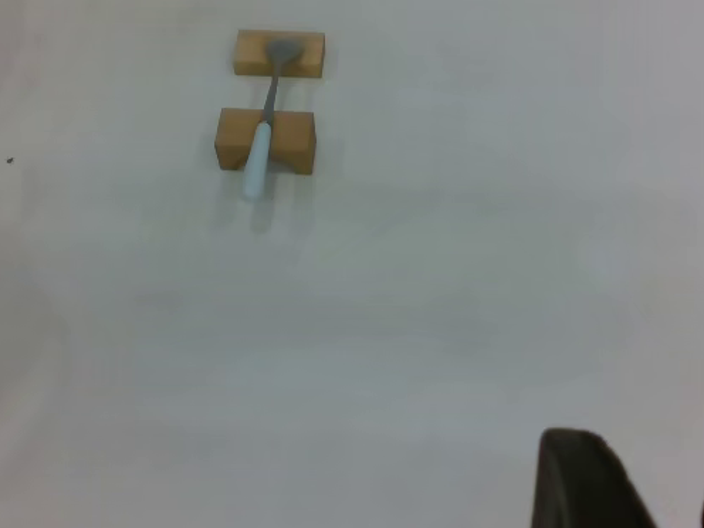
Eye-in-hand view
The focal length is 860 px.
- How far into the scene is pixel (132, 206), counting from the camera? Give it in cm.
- around 55.7 cm
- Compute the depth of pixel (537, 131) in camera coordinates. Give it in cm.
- around 58.8 cm
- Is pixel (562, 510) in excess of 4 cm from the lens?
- yes
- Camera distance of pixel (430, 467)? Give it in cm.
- around 47.9 cm
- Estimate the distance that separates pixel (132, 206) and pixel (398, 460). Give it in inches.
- around 9.3 in
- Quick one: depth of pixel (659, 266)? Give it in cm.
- around 54.0 cm
